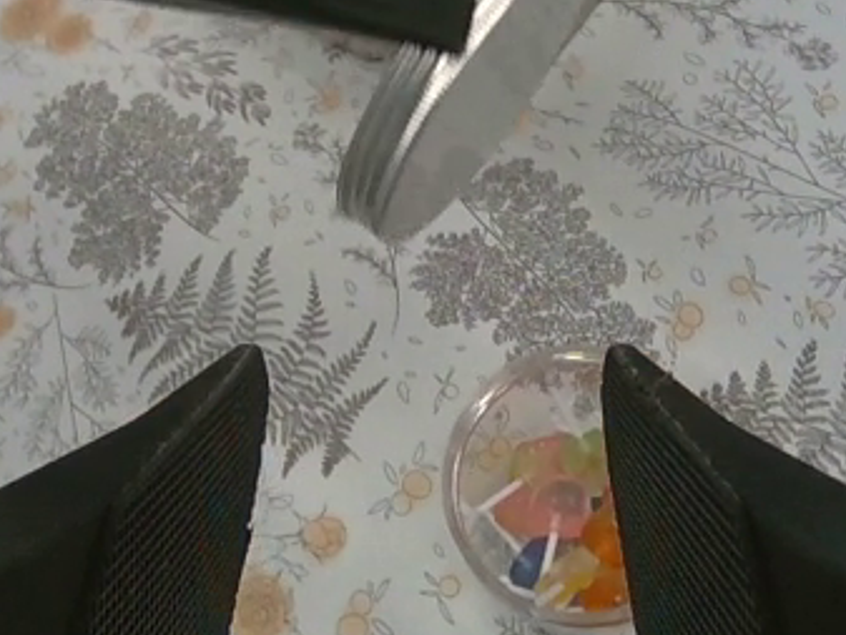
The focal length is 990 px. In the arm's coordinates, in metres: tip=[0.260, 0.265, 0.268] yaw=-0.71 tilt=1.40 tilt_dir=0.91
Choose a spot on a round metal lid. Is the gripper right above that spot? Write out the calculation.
Round metal lid: pixel (443, 111)
Where the gripper would land: (603, 595)
Error right in the picture ≈ -0.004 m
Error up in the picture ≈ 0.061 m
Picture right, in the arm's axes = (cos(yaw), sin(yaw)) = (cos(-0.71), sin(-0.71)) = (0.758, -0.652)
Picture up, in the arm's axes = (-sin(yaw), cos(yaw)) = (0.652, 0.758)
Move = error right * picture right + error up * picture up = -0.004 * (0.758, -0.652) + 0.061 * (0.652, 0.758) = (0.037, 0.049) m
Target = tip + move = (0.260, 0.265) + (0.037, 0.049) = (0.297, 0.314) m
Distance to move = sqrt(0.037^2 + 0.049^2) = 0.061 m
Lined up (within 0.02 m)? 0.061 >= 0.02, so no
